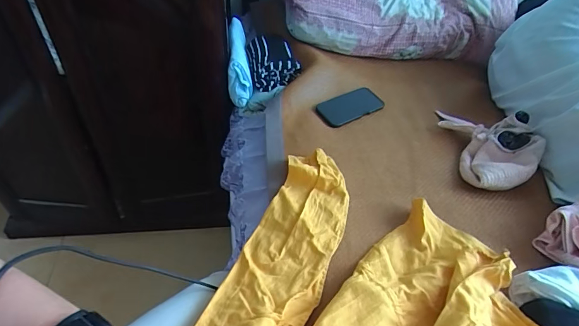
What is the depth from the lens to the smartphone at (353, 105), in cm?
91.3
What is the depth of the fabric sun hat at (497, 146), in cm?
81.1
